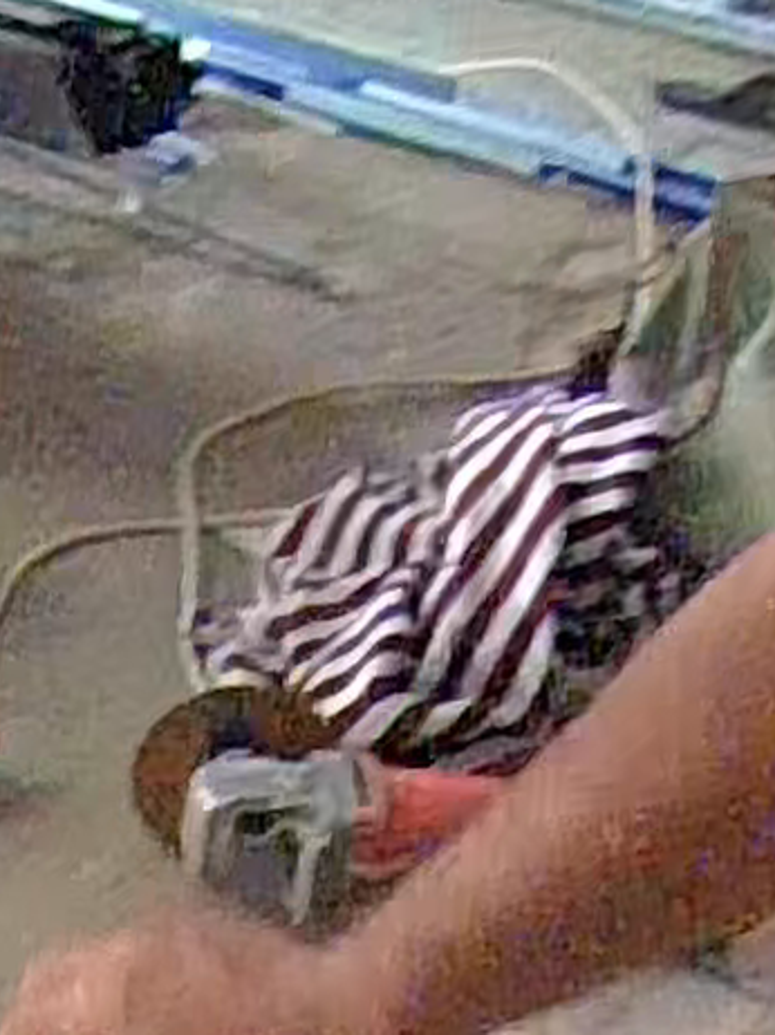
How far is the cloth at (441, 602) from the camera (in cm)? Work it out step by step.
Opposite edges: (197, 620), (664, 620)
True size ≈ 24.5 cm
Size in the image = 664 - 197 = 467 px
Focal length ≈ 1730 px
Distance from the camera = focal length · true size / size in the image = 1730 · 24.5 / 467 = 90.8 cm
